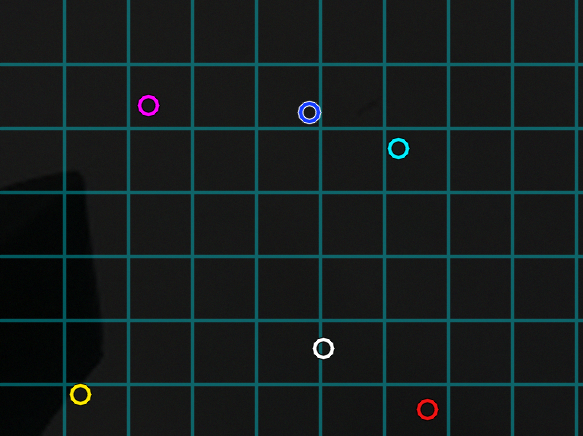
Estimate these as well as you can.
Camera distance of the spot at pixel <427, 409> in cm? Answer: 15.3 cm.
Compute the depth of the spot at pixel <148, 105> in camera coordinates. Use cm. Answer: Maybe 19.0 cm.
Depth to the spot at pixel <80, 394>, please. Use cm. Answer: I'd say 16.6 cm.
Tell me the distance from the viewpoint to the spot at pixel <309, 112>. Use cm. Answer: Depth: 18.2 cm.
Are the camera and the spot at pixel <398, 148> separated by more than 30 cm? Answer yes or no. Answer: no
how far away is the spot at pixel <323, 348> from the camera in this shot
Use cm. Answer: Depth: 16.1 cm.
